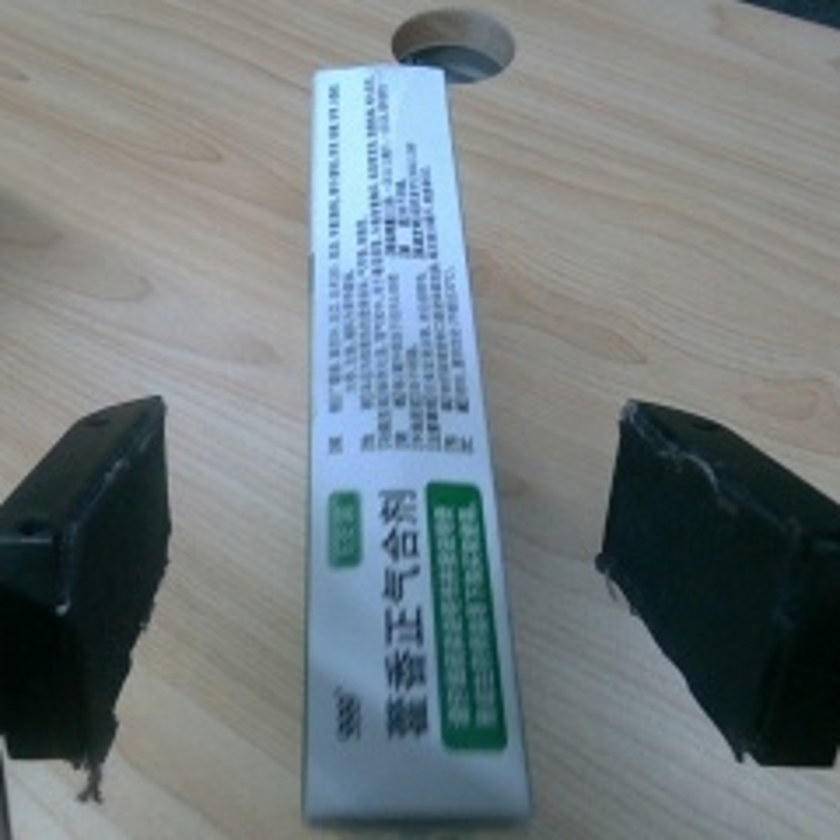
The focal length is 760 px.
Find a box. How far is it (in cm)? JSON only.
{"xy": [414, 747], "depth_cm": 9.3}
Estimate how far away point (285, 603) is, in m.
0.196
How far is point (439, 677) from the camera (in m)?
0.096
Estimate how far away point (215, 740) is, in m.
0.181
